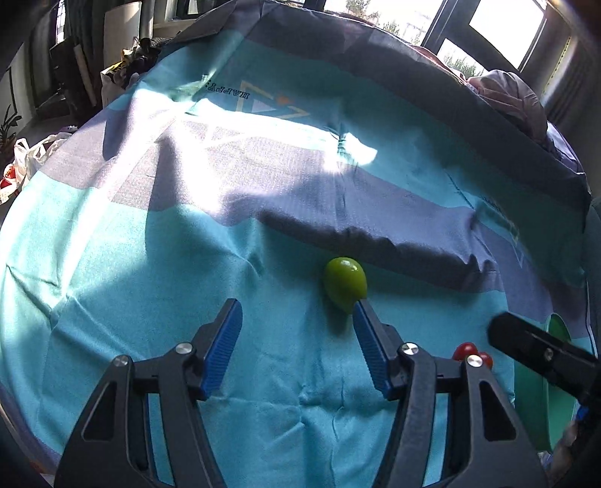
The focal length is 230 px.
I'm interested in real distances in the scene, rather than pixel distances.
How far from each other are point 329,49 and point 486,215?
0.434 m

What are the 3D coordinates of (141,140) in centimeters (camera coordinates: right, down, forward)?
(-18.6, -12.2, 19.9)

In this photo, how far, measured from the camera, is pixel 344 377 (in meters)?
0.142

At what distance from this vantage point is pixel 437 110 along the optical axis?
366 mm

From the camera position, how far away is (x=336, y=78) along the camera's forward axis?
13.41 inches

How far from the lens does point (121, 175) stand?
176 mm

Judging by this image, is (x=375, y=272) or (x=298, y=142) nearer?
(x=375, y=272)

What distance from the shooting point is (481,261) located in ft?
0.688

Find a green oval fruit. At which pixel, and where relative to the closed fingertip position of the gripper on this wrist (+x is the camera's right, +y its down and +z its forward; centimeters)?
[345, 284], offset (3.1, -0.7, 3.0)

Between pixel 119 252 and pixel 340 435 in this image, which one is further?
pixel 119 252

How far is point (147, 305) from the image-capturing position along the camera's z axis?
131 millimetres

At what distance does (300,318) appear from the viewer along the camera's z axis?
0.164 metres

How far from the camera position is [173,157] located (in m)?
0.197

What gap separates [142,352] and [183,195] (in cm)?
12.4

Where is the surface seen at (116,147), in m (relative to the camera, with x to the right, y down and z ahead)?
(-0.213, -0.113, 0.182)

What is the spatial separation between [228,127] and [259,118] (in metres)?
0.056

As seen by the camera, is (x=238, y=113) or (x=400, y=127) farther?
(x=400, y=127)

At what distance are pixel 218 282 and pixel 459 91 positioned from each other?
0.595 metres
